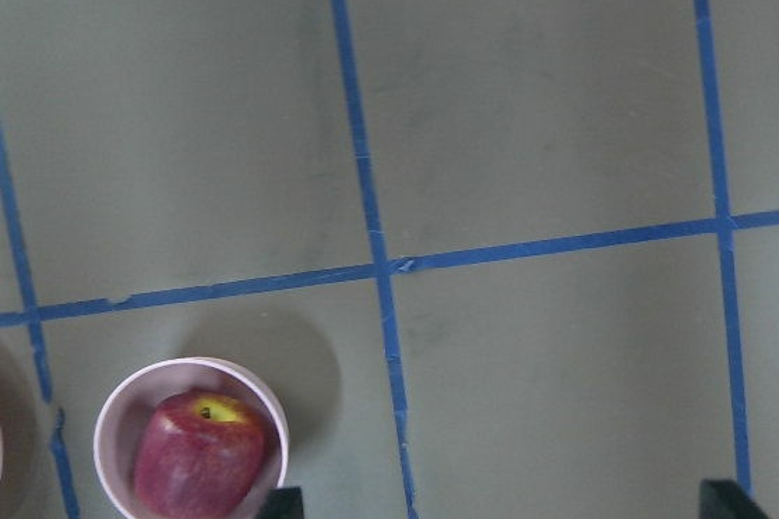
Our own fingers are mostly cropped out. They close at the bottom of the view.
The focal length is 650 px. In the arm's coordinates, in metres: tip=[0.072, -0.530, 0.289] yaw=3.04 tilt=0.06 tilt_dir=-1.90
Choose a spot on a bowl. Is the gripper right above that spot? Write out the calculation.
Bowl: at (129, 409)
Spot straight below the gripper: (465, 330)
Error right in the image ≈ -0.220 m
Error up in the image ≈ -0.043 m
Image right, in the arm's axes = (cos(yaw), sin(yaw)) = (cos(3.04), sin(3.04)) = (-0.995, 0.101)
Image up, in the arm's axes = (-sin(yaw), cos(yaw)) = (-0.101, -0.995)
Move = error right × image right + error up × image up = -0.220 × (-0.995, 0.101) + (-0.043) × (-0.101, -0.995) = (0.223, 0.021) m
New position = tip + move = (0.072, -0.530) + (0.223, 0.021) = (0.295, -0.509) m
Distance to move = √(0.223² + 0.021²) = 0.224 m
Lined up (within 0.02 m)? 0.224 ≥ 0.02, so no
